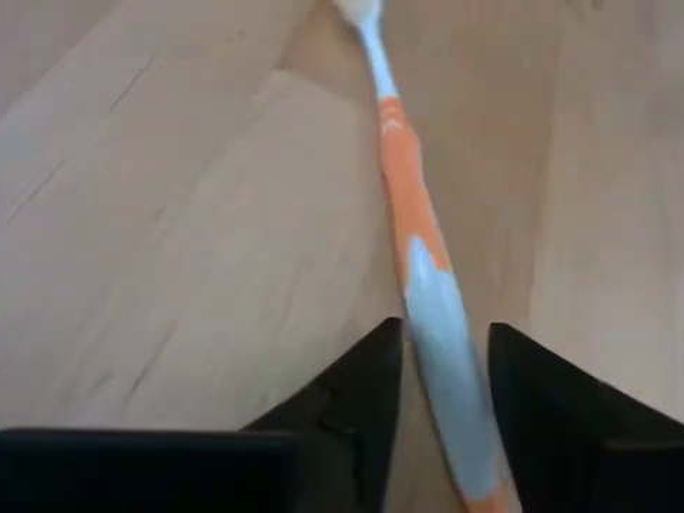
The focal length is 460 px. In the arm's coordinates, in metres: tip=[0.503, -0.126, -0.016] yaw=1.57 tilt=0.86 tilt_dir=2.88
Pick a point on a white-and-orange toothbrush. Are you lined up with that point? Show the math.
White-and-orange toothbrush: at (449, 365)
Spot straight below the gripper: (441, 341)
Offset right in the image ≈ -0.006 m
Offset up in the image ≈ -0.010 m
Image right, in the arm's axes = (cos(yaw), sin(yaw)) = (cos(1.57), sin(1.57)) = (0.001, 1.000)
Image up, in the arm's axes = (-sin(yaw), cos(yaw)) = (-1.000, 0.001)
Move = offset right × image right + offset up × image up = -0.006 × (0.001, 1.000) + (-0.010) × (-1.000, 0.001) = (0.010, -0.006) m
Target = tip + move = (0.503, -0.126) + (0.010, -0.006) = (0.513, -0.132) m
Length of the move = √(0.010² + (-0.006)²) = 0.012 m
Lined up (within 0.02 m)? 0.012 < 0.02, so yes
